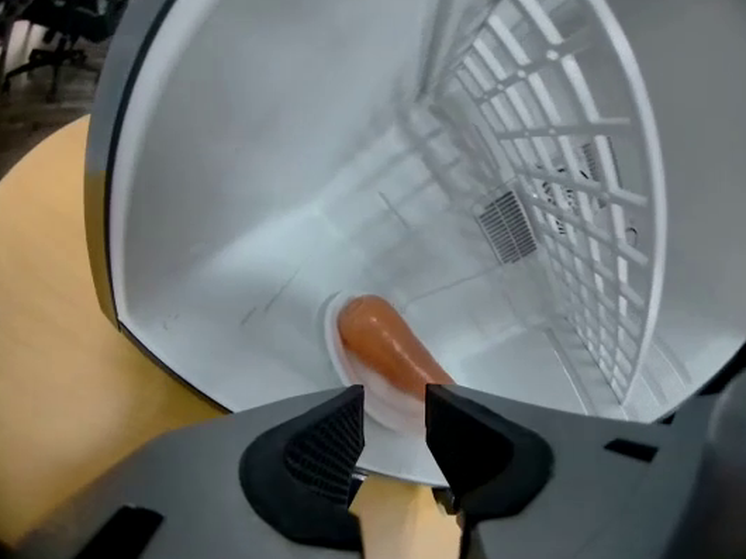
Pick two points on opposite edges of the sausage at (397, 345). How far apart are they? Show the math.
Physical size ≈ 4.4 cm
Endpoints: (374, 369), (412, 331)
Size in the image = √((412 − 374)² + (369 − 331)²) = 54 px
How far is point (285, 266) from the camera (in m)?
0.166
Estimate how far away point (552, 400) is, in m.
0.219
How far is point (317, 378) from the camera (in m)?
0.138
